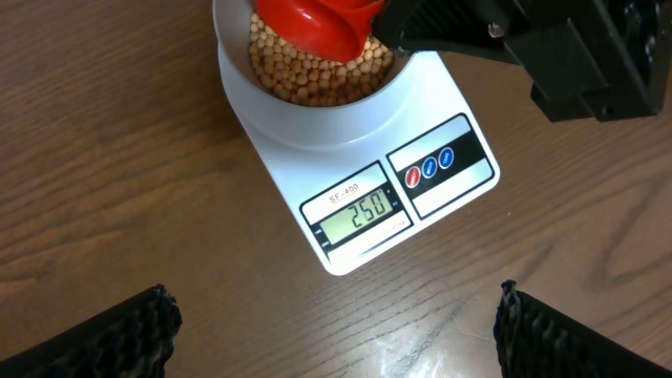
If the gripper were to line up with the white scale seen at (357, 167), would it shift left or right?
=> right
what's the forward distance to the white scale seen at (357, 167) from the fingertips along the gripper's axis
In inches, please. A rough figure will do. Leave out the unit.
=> 6
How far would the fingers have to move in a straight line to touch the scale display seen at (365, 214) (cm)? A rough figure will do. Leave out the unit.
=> 16
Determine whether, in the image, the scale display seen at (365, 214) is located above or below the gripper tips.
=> above
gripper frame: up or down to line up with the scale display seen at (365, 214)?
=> down
